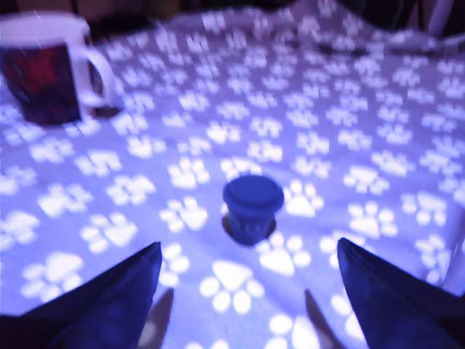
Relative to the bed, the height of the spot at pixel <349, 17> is 3.5 centimeters.
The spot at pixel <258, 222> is 2.6 centimeters above the bed.
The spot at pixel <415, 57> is 1.6 centimeters above the bed.
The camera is 16.6 centimeters above the bed.
